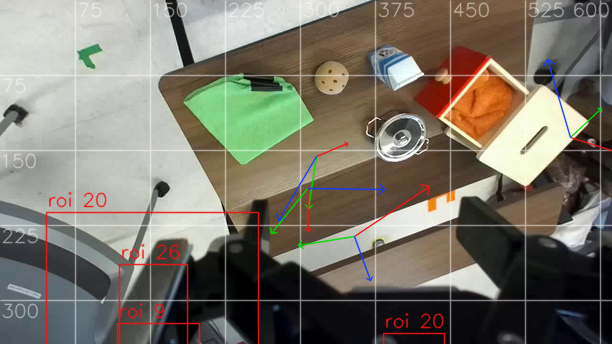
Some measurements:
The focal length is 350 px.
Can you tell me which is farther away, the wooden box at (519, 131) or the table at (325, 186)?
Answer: The table.
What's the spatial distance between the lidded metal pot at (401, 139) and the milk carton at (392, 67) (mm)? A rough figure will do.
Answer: 187 mm.
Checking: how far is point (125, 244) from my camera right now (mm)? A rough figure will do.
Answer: 1547 mm.
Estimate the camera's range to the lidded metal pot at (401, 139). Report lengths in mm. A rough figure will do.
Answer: 626 mm.
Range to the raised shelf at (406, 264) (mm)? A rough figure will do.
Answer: 833 mm.
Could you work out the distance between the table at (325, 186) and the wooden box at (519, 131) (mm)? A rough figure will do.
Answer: 345 mm.
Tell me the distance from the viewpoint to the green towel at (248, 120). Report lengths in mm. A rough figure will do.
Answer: 578 mm.
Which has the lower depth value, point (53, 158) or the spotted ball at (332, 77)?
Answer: The spotted ball at (332, 77).
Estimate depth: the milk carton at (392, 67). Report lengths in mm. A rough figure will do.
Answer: 467 mm.
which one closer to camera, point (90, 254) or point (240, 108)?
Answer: Point (240, 108).
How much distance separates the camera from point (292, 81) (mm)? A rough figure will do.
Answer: 563 mm.
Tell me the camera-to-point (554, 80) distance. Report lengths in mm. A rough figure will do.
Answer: 1390 mm.
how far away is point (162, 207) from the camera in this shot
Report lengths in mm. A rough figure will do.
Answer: 1483 mm.
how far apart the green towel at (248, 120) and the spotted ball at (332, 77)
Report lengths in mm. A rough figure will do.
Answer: 158 mm.
